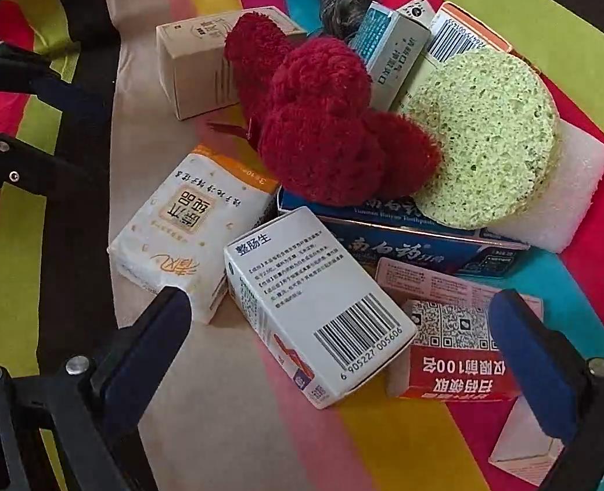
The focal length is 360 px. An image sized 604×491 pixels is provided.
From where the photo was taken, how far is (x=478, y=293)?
0.136 meters

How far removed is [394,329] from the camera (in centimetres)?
10.5

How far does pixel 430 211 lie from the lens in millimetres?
132

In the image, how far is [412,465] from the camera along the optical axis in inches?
4.43

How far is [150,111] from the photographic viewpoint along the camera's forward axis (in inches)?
8.16

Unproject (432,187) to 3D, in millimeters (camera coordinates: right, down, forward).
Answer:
(50, -22, 130)

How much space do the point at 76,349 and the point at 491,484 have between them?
0.177m

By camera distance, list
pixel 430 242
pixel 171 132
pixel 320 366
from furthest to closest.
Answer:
pixel 171 132, pixel 430 242, pixel 320 366

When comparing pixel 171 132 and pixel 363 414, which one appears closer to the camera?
pixel 363 414

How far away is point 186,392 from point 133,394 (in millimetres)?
51

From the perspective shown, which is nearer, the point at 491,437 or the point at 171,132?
the point at 491,437

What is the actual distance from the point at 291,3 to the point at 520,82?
9.42 inches

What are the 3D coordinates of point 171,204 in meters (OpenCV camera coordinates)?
(-0.053, -0.015, 0.136)

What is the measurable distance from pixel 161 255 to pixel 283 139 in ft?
0.203

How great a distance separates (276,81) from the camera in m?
0.107

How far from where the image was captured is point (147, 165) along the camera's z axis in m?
0.182

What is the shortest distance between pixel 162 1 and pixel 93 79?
0.088 meters

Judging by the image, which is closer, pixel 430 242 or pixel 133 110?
pixel 430 242

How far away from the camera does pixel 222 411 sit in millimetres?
121

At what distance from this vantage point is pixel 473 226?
12.0cm

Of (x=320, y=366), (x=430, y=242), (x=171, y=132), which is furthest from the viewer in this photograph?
(x=171, y=132)

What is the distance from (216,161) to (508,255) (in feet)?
0.448

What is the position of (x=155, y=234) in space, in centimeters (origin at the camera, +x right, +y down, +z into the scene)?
(-5.6, -0.3, 12.9)
